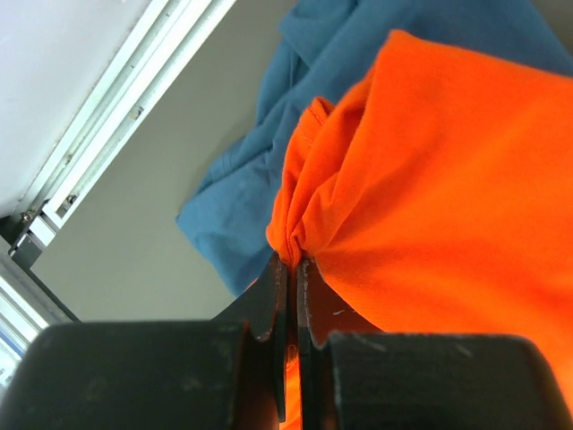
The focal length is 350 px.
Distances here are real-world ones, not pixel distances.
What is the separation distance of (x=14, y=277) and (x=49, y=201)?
0.095 meters

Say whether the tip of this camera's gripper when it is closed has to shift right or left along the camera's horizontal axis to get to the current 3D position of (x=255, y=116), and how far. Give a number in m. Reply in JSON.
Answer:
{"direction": "left", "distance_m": 0.020}

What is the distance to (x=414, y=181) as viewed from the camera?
14.5 cm

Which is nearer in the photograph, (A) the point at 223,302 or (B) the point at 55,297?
(A) the point at 223,302

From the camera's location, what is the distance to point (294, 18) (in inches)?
6.69

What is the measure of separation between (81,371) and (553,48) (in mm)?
181

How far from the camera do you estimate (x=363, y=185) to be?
140mm

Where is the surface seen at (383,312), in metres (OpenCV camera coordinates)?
(0.041, 0.043, 0.155)

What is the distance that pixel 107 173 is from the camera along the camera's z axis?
0.257 metres

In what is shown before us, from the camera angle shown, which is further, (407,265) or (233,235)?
(233,235)

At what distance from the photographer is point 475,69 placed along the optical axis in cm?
13.4

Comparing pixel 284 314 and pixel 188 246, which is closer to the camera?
pixel 284 314

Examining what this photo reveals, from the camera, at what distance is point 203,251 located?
227mm

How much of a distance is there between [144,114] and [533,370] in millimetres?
259

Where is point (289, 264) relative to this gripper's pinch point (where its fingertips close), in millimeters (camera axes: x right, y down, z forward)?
(-1, -2, -23)

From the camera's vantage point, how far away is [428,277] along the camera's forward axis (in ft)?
0.501

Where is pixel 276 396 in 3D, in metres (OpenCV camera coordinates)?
(-0.003, 0.033, 0.063)

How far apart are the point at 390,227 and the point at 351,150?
38 mm

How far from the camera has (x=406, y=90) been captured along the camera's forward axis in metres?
0.136

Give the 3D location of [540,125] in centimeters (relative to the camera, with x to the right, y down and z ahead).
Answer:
(9.7, -3.5, 13.4)

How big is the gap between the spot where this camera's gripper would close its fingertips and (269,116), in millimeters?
79

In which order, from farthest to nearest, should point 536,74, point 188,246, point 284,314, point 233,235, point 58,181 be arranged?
1. point 58,181
2. point 188,246
3. point 233,235
4. point 536,74
5. point 284,314

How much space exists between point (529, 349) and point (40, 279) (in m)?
0.378

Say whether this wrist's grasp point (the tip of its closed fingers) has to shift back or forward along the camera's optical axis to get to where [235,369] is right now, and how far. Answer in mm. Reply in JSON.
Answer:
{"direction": "back", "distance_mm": 115}

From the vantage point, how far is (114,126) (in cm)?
25.9

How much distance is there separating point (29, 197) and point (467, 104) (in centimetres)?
36.1

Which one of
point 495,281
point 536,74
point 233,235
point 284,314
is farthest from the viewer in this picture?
point 233,235
